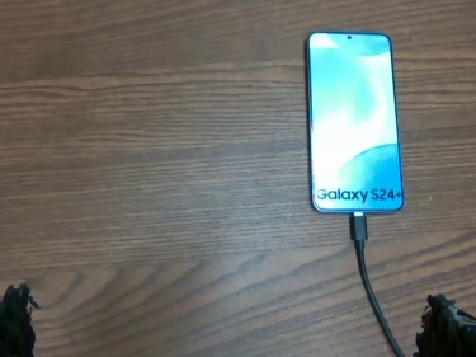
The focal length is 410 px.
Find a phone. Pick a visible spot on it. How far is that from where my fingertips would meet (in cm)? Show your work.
Where the fingertips would meet: at (227, 322), depth ~ 9.5 cm
Phone: at (356, 168), depth ~ 33.9 cm
Ahead = object depth - fingertip depth = 33.9 - 9.5 = 24.4 cm
Right of the fingertips ~ 10.3 cm
Down from the fingertips ~ -4.0 cm
Distance = sqrt(ahead**2 + right**2 + down**2) = sqrt(24.4**2 + 10.3**2 + (-4.0)**2) = 26.8 cm
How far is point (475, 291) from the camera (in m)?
0.332
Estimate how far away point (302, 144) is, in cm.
34.8
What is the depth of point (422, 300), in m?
0.329
